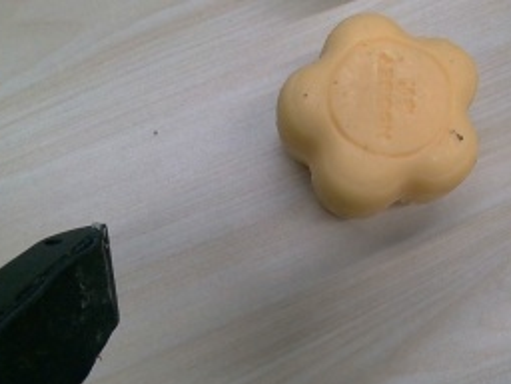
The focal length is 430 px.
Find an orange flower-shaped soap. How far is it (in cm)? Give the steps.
Position in the image: (376, 127)
Edges: (278, 116), (468, 116)
Apparent size = 468 - 278 = 190 px
Physical size ~ 5.7 cm
Distance from the camera = focal length * physical size / apparent size = 430 * 5.7 / 190 = 12.9 cm
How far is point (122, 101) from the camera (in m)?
0.17
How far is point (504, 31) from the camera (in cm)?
17.5
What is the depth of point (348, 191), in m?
0.13
